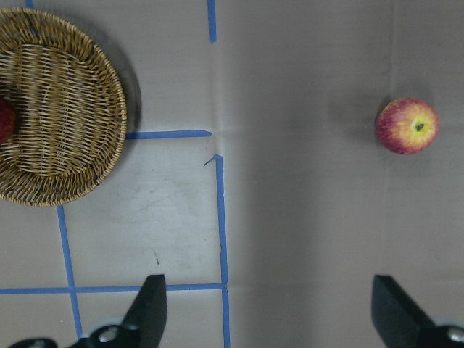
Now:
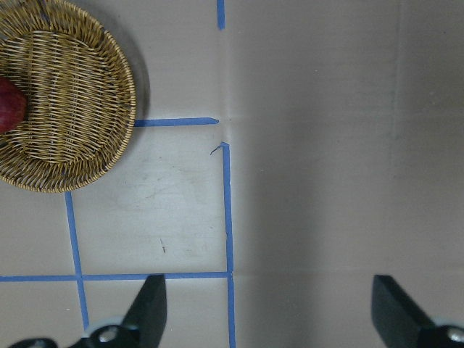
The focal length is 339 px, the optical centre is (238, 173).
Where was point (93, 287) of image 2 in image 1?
[87, 299]
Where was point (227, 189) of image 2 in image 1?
[220, 201]
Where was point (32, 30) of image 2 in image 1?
[21, 43]
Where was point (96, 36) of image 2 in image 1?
[85, 50]
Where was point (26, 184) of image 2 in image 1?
[17, 198]
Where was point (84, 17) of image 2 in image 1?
[73, 32]
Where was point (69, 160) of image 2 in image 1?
[61, 173]
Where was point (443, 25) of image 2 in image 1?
[437, 36]
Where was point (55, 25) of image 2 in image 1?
[44, 38]
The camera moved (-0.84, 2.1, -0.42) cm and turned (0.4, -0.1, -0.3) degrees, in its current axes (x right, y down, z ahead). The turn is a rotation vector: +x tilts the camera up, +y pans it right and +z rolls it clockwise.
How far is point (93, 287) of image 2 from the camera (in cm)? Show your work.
Same point in image 1: (87, 299)
Lens distortion: small
With the camera's turn undone = (87, 299) rotated by (-0.4, 0.1, 0.3) degrees = (87, 301)
Parallax in y = 301 - 287 = 14 px
Pixels from centre = 301 - 173 = 128 px
Depth = (focal length * move down - pixels from centre * move ahead) / parallax = (339 * 2.1 - 128 * (-0.42)) / 14 = (711.9 - (-53.76)) / 14 = 765.66 / 14 = 54.7 cm
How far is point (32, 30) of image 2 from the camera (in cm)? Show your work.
Same point in image 1: (21, 43)
Lens distortion: small
With the camera's turn undone = (21, 43) rotated by (-0.4, 0.1, 0.3) degrees = (23, 45)
Parallax in y = 45 - 30 = 15 px
Pixels from centre = 45 - 173 = -128 px
Depth = (focal length * move down - pixels from centre * move ahead) / parallax = (339 * 2.1 - (-128) * (-0.42)) / 15 = (711.9 - 53.76) / 15 = 658.14 / 15 = 43.9 cm
